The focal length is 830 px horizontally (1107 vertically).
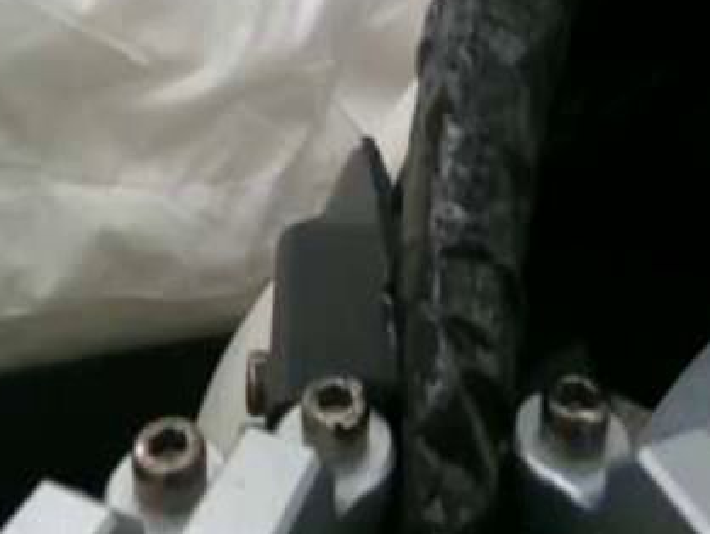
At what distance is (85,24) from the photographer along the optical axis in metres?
0.31

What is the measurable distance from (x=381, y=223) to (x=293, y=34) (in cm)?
26.6

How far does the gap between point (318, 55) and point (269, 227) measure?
0.230ft

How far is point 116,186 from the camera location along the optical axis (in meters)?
0.36

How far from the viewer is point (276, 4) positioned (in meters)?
0.37

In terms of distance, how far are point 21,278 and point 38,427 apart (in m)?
0.10

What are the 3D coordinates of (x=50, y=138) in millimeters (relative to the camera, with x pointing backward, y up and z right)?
(-326, 39, -122)

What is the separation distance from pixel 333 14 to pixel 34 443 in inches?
8.73

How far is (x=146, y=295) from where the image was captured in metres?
0.39

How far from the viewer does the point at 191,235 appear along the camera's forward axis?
387 millimetres

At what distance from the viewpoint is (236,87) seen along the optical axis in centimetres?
37.1

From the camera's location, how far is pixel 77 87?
0.32m

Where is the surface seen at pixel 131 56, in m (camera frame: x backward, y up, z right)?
(-0.333, 0.064, -0.091)

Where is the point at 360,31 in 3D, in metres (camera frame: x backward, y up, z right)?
(-0.408, 0.088, 0.002)

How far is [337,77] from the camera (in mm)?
414

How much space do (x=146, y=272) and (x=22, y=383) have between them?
82 millimetres

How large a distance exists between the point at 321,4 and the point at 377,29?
4.1 cm

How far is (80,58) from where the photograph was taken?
31.7 centimetres
